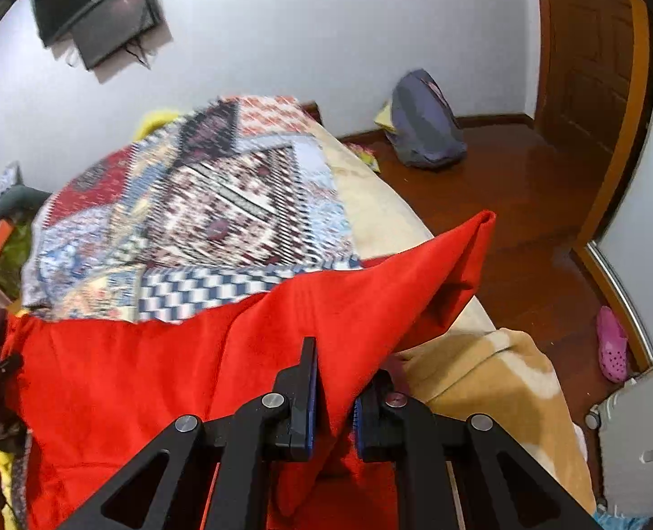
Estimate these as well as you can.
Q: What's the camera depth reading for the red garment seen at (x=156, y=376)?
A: 15.8 cm.
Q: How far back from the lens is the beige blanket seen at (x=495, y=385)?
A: 15.9 cm.
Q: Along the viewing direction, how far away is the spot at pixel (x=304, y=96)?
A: 112.3 cm.
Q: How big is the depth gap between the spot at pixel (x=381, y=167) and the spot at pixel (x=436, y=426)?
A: 111.4 cm.
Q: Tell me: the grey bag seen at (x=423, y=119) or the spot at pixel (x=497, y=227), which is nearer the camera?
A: The spot at pixel (x=497, y=227).
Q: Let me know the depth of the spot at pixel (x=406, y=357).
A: 18.7 cm.
